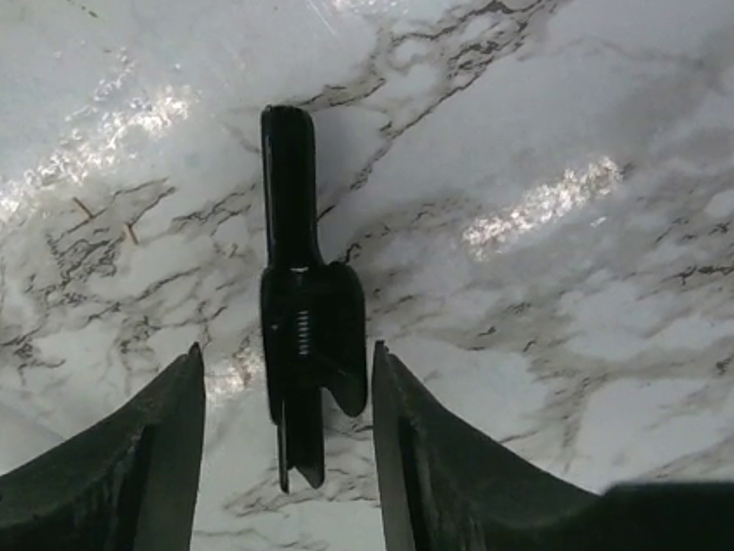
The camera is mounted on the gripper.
(1) Quick one: depth of the surface at (372, 503) in mm? Digits only.
Solution: 205
(2) Quick one: depth of the surface at (244, 93) in mm? Digits only.
Solution: 171
(3) Quick one: depth of the surface at (525, 346) in mm? Digits only.
Solution: 191
(4) Quick one: depth of the surface at (483, 382) in mm? Digits only.
Solution: 194
(5) Quick one: depth of the surface at (115, 450) in mm? Digits only.
Solution: 92
(6) Quick one: depth of the surface at (311, 285) in mm? Digits only.
Solution: 163
(7) Is the separation between the surface at (185, 251) and the camera under 100 mm? Yes or no?
Solution: No.
